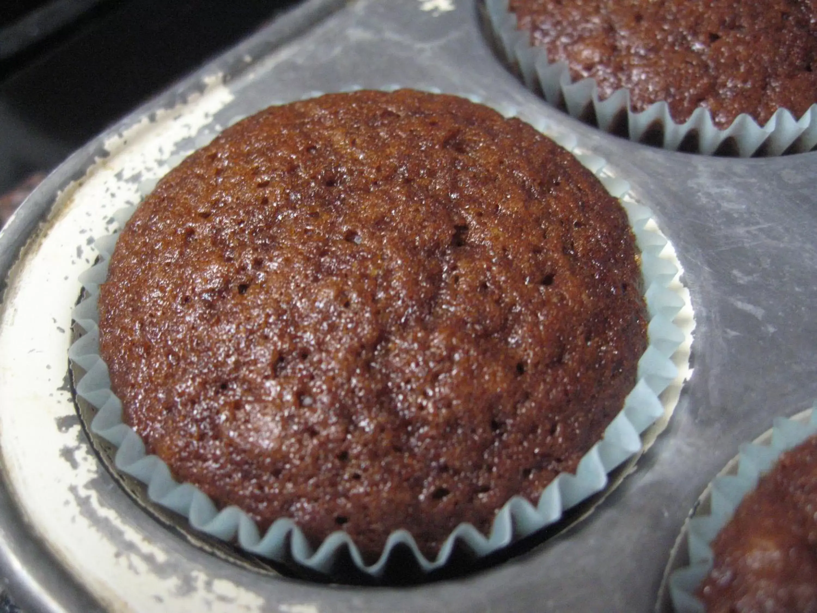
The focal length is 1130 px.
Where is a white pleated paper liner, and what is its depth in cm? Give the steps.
Position in the image: (466, 534)
Edges: (122, 471), (676, 373)
Apparent size = √((676 − 122)² + (471 − 373)²) = 563 px
Physical size ≈ 6.4 cm
Distance from the camera = focal length × physical size ÷ apparent size = 1130 × 6.4 ÷ 563 = 12.8 cm
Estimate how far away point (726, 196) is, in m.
0.15
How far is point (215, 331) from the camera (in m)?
0.13
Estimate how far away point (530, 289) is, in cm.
13.2
